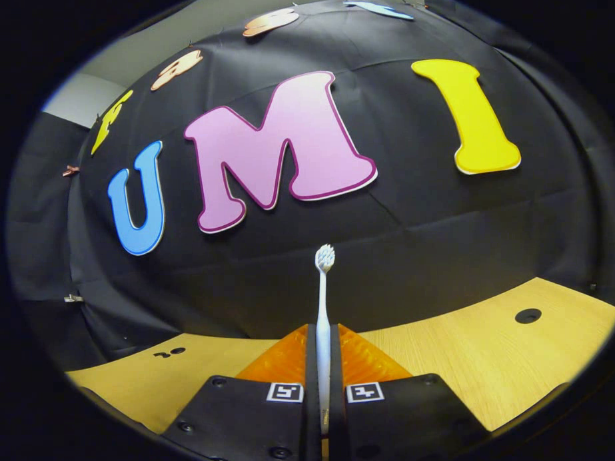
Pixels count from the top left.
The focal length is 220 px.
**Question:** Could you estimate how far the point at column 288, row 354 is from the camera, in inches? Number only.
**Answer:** 3.6

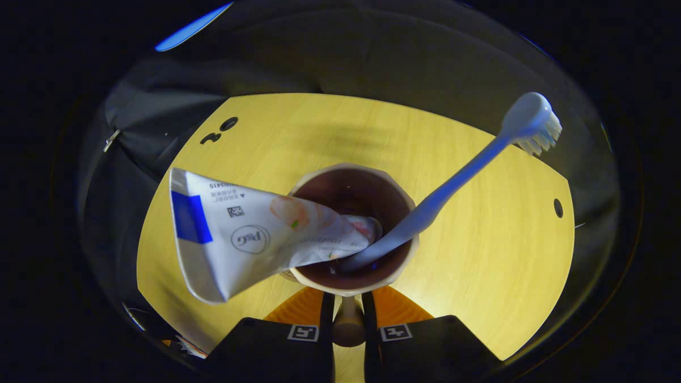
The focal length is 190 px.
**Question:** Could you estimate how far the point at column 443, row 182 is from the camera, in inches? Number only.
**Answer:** 8.3

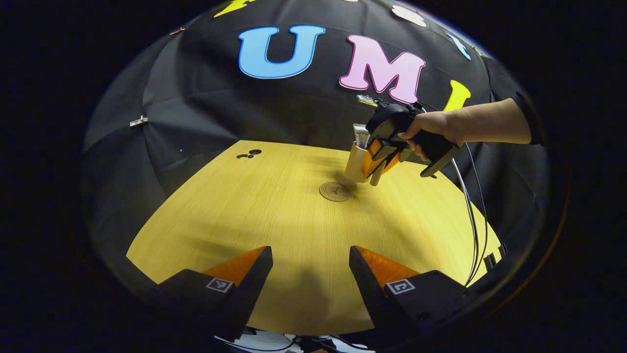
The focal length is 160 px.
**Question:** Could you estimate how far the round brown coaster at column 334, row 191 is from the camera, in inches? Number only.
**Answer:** 16.9

